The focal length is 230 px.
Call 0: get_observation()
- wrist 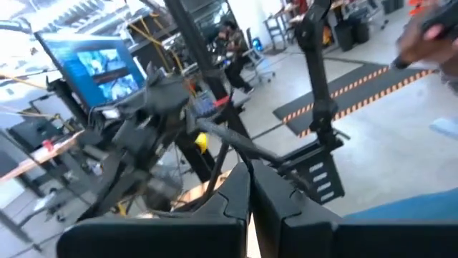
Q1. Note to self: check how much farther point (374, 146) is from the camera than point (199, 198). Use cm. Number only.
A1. 89.8

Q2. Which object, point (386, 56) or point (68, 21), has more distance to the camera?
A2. point (68, 21)

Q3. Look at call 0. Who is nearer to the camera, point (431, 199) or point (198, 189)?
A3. point (431, 199)

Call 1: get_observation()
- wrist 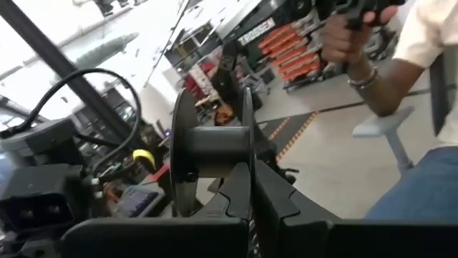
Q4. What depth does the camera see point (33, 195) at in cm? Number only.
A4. 17.8

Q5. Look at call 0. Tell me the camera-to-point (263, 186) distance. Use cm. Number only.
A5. 7.9

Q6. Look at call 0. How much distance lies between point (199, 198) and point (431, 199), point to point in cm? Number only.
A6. 66.9

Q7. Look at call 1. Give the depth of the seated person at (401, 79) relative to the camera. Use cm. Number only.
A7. 69.7

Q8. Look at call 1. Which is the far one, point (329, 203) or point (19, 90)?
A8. point (19, 90)

